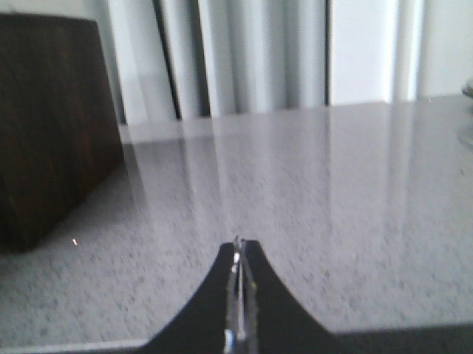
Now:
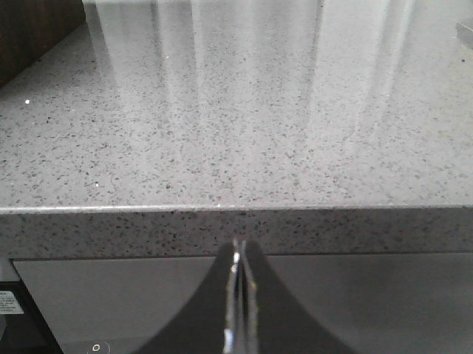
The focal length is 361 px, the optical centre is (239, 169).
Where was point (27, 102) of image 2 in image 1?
[74, 241]
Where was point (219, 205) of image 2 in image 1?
hidden
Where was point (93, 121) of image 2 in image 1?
[131, 256]
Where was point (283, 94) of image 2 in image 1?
[297, 217]
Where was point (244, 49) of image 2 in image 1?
[261, 175]
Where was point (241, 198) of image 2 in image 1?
hidden
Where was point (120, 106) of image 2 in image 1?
[153, 239]
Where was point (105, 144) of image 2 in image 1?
[141, 278]
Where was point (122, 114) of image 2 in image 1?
[155, 247]
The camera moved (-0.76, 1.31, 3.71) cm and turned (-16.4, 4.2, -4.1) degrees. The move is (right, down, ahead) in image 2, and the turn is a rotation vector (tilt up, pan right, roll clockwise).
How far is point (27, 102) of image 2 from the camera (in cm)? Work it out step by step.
Same point in image 1: (74, 241)
Lens distortion: small
Without the rotation = (74, 241) rotated by (16.4, -4.2, 4.1) degrees = (42, 124)
Shift in y = 124 - 102 = 22 px
Pixels from centre = 124 - 169 = -45 px
Depth = (focal length * move down - pixels from centre * move ahead) / shift = (361 * 1.31 - (-45) * 3.71) / 22 = (472.91 - (-166.95)) / 22 = 639.86 / 22 = 29.1 cm
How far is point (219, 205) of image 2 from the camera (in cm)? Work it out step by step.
Same point in image 1: hidden, so can't triangulate
Depth by eye: about 20.0 cm
